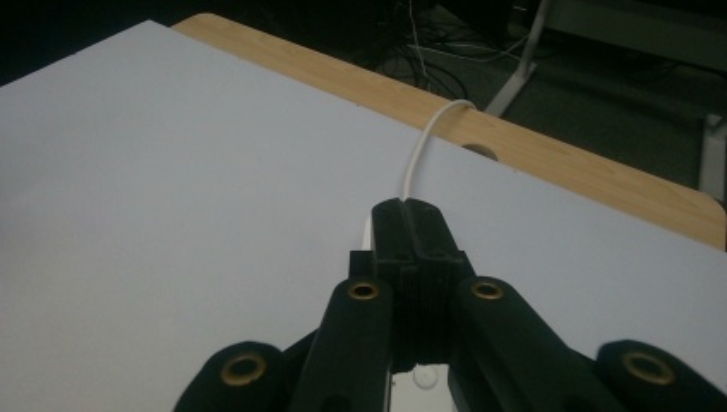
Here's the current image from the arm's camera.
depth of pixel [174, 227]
Its depth is about 340mm.

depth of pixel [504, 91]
Its depth is about 1609mm.

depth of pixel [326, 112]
Its depth is about 452mm.

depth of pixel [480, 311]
Its depth is about 64mm.

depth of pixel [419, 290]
Its depth is about 75mm.

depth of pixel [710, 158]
Its depth is about 1367mm.

